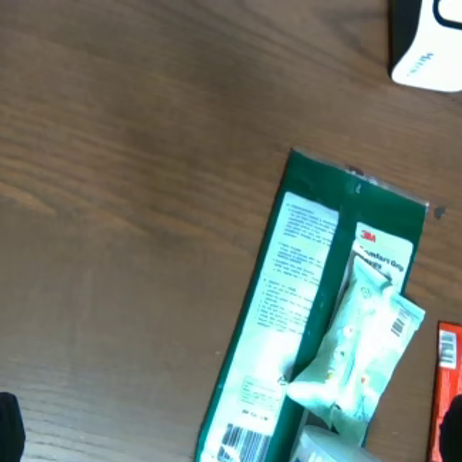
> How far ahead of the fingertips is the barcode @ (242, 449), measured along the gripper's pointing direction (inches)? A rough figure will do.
Approx. 7 inches.
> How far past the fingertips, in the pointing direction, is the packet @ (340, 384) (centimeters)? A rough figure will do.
Approximately 20 centimeters.
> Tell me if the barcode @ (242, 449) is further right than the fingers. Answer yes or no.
yes
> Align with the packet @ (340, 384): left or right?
Right.
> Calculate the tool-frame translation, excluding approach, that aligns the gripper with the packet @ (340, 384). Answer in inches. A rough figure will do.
3 inches right; 7 inches down.
